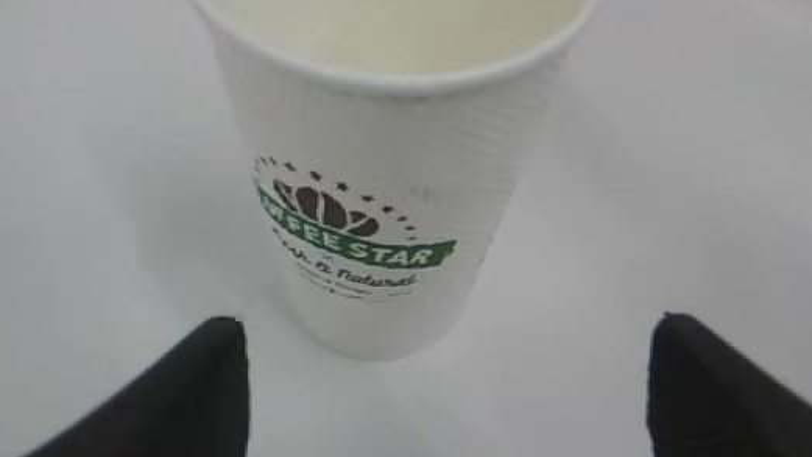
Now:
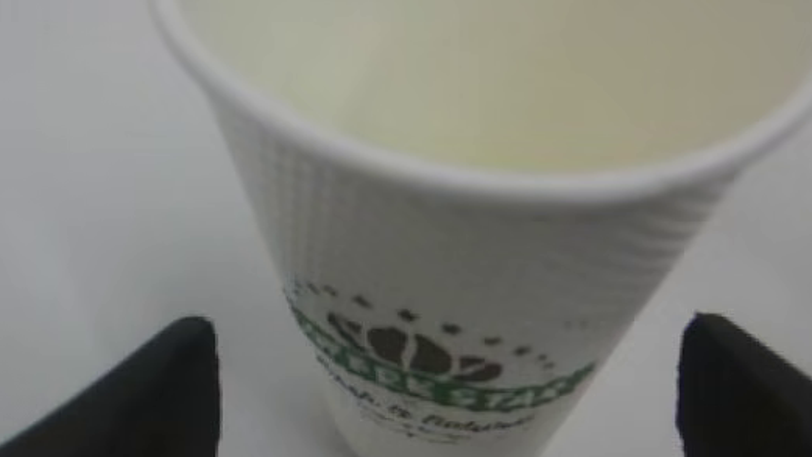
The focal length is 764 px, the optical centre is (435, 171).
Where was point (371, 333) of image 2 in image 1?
[298, 192]
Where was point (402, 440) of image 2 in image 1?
[329, 297]
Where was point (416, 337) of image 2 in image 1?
[323, 194]
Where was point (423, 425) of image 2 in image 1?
[338, 279]
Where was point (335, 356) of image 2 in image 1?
[281, 220]
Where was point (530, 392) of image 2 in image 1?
[404, 252]
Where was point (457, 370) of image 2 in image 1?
[350, 224]
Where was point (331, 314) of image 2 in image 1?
[275, 181]
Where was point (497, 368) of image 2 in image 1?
[375, 224]
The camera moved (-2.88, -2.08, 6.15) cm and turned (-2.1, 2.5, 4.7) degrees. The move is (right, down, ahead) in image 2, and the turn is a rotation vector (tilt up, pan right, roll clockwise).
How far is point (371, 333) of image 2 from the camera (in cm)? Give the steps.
In image 1: (298, 192)
Lens distortion: small
Corrected for the turn = (298, 192) rotated by (2.1, -2.5, -4.7) degrees = (264, 177)
Disparity in y = 177 - 333 = -156 px
Pixels from centre = 177 - 171 = 6 px
Depth = (focal length * move down - pixels from centre * move ahead) / disparity = (764 * (-2.08) - 6 * 6.15) / (-156) = (-1589.12 - 36.9) / (-156) = -1626.02 / (-156) = 10.4 cm
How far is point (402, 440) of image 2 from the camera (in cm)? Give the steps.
In image 1: (329, 297)
Lens distortion: small
Corrected for the turn = (329, 297) rotated by (2.1, -2.5, -4.7) degrees = (305, 279)
Disparity in y = 279 - 440 = -161 px
Pixels from centre = 279 - 171 = 108 px
Depth = (focal length * move down - pixels from centre * move ahead) / disparity = (764 * (-2.08) - 108 * 6.15) / (-161) = (-1589.12 - 664.2) / (-161) = -2253.32 / (-161) = 14.0 cm
